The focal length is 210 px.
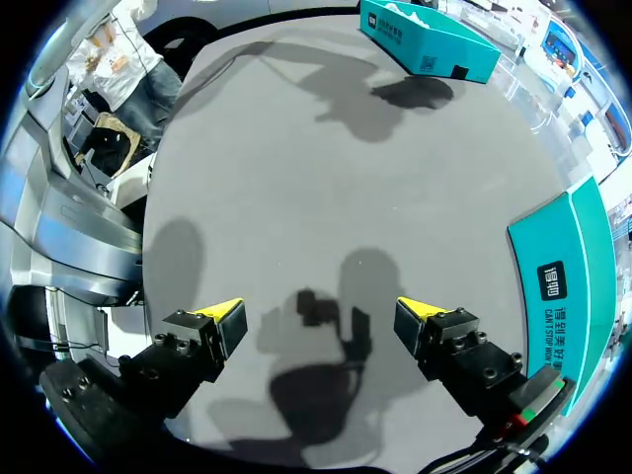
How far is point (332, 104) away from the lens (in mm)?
339

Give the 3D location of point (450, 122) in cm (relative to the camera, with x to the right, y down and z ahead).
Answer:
(25.5, -20.4, 31.5)

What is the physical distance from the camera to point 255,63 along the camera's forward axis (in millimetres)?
422

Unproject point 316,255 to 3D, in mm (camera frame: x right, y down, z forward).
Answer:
(-5, 34, 256)

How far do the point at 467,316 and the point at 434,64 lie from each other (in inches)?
21.52

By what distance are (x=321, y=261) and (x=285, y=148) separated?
0.600 ft

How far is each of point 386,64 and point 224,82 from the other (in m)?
0.412

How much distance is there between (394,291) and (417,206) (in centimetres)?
11.9

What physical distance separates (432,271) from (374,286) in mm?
80

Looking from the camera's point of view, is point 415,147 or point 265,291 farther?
point 415,147

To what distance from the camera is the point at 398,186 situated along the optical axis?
0.278m

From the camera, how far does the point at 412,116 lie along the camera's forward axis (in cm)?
32.2

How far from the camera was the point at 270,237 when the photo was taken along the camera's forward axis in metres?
0.267

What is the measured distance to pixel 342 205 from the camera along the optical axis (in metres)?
0.274

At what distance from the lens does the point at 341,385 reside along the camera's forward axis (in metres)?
0.201

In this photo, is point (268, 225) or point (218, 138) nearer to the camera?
point (268, 225)

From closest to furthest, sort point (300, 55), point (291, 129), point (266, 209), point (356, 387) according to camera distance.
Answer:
point (356, 387) < point (266, 209) < point (291, 129) < point (300, 55)

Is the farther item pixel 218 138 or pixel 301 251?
pixel 218 138

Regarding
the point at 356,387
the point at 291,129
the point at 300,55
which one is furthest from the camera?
the point at 300,55

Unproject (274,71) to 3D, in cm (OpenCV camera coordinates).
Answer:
(-11.2, -37.6, 39.5)

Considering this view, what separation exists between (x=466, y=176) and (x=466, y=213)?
0.070 meters

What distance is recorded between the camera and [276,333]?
228 millimetres

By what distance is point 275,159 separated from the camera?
1.001 feet
